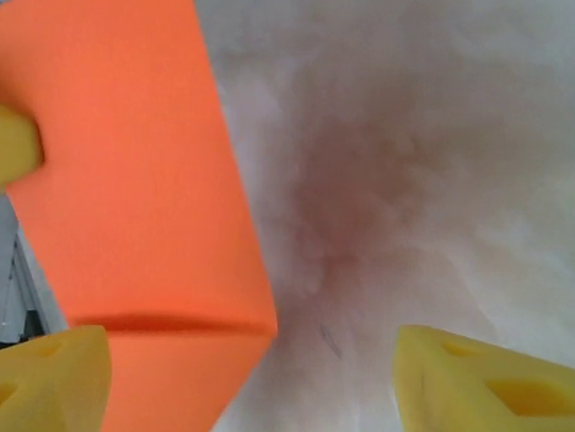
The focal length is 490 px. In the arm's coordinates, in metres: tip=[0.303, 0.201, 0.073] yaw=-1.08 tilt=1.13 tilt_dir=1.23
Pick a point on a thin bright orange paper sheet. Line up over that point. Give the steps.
Thin bright orange paper sheet: pixel (133, 211)
Where the gripper would land: (445, 335)
Offset right in the image ≈ -0.039 m
Offset up in the image ≈ 0.032 m
Image right, in the arm's axes = (cos(yaw), sin(yaw)) = (cos(-1.08), sin(-1.08)) = (0.471, -0.882)
Image up, in the arm's axes = (-sin(yaw), cos(yaw)) = (0.882, 0.471)
Move = offset right * image right + offset up * image up = -0.039 * (0.471, -0.882) + 0.032 * (0.882, 0.471) = (0.010, 0.049) m
Goal = tip + move = (0.303, 0.201) + (0.010, 0.049) = (0.313, 0.250) m
Distance to move = sqrt(0.010^2 + 0.049^2) = 0.050 m
Lined up already (within 0.02 m)? 0.050 >= 0.02, so no
